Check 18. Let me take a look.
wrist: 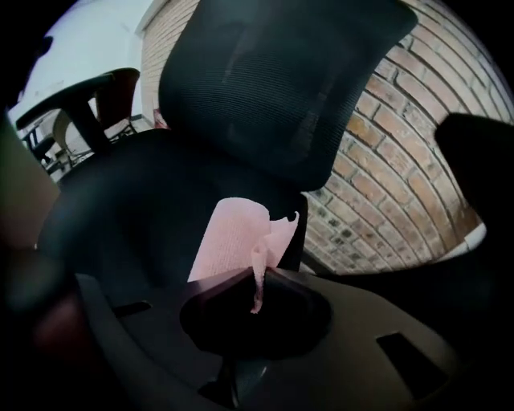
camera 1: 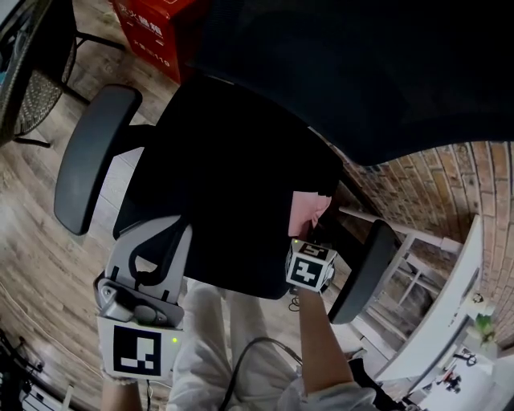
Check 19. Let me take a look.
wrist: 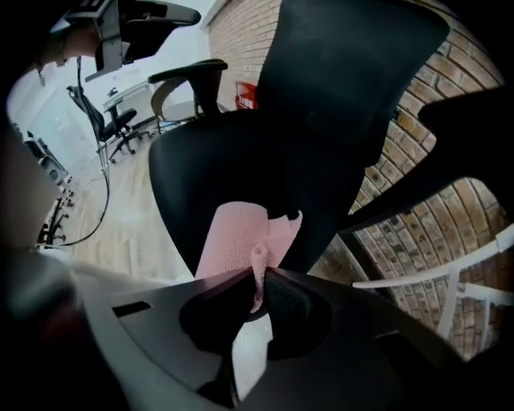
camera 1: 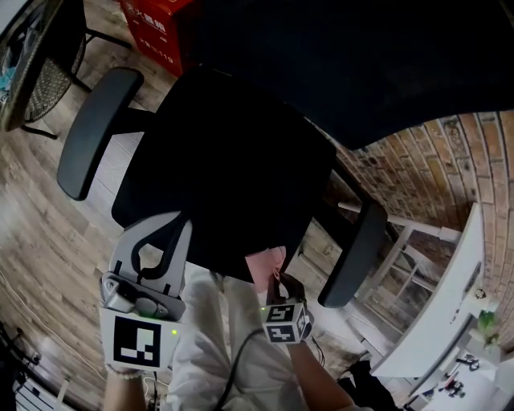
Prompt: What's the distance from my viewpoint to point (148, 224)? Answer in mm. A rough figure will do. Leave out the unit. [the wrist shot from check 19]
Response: 631

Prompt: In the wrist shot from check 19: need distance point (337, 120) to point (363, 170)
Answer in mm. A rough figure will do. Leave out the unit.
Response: 163

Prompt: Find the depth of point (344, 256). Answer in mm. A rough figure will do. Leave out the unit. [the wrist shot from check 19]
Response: 613

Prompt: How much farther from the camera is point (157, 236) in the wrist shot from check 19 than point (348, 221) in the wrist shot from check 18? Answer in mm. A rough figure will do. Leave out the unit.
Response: 226

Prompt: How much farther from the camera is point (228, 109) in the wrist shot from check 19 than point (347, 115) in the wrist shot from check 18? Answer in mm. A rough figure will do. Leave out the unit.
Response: 1307

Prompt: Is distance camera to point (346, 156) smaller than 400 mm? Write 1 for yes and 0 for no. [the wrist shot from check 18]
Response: 1

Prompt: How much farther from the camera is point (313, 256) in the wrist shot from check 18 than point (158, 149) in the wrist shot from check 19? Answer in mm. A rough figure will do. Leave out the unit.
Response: 306

